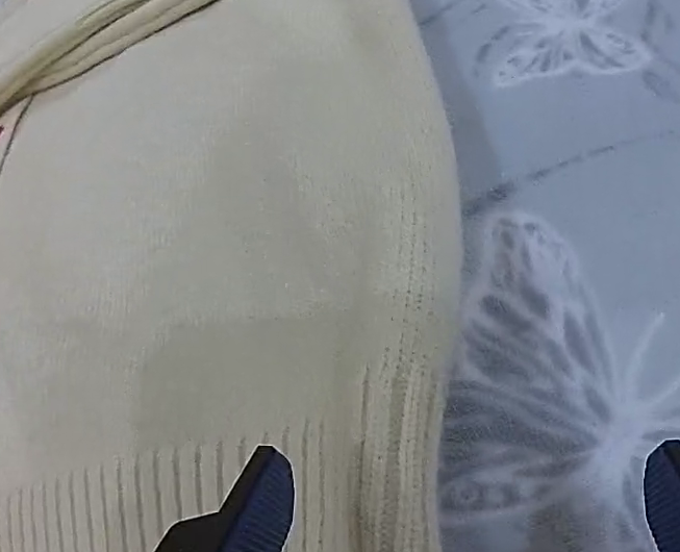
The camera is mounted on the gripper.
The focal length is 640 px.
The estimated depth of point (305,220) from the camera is 20.5 cm.
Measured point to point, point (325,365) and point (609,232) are 8.7 cm apart.
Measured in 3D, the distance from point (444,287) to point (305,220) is 6.1 cm.
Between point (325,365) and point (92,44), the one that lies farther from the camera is point (92,44).
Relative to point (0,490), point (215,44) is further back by 7.6 cm.
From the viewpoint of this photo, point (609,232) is 16.9 cm away.
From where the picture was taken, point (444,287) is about 16.1 cm away.
